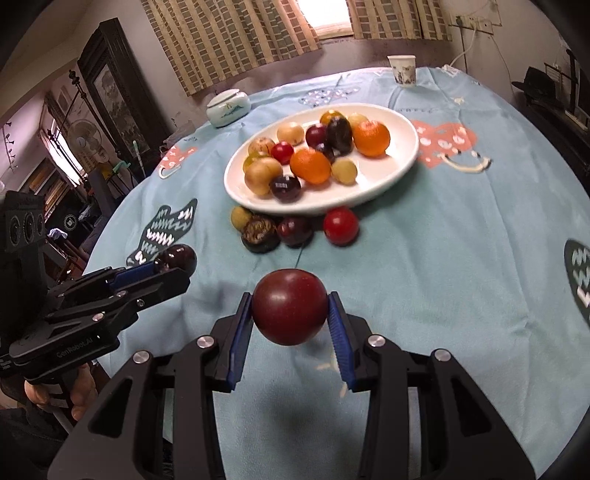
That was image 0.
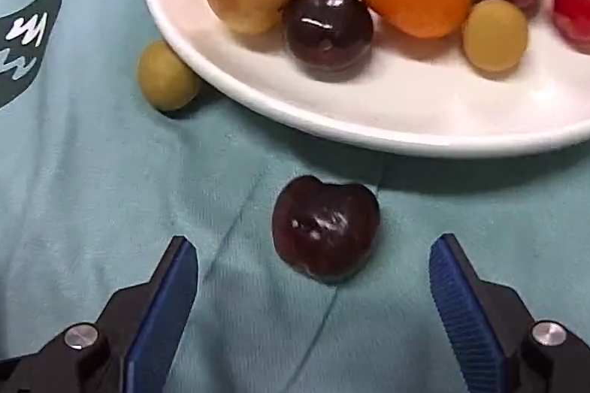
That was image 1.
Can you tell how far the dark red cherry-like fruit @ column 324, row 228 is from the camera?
about 12.6 centimeters
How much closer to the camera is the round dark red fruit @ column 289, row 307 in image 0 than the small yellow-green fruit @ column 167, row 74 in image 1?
6.3 centimeters
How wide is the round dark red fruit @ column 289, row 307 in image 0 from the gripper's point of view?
about 3.8 centimeters
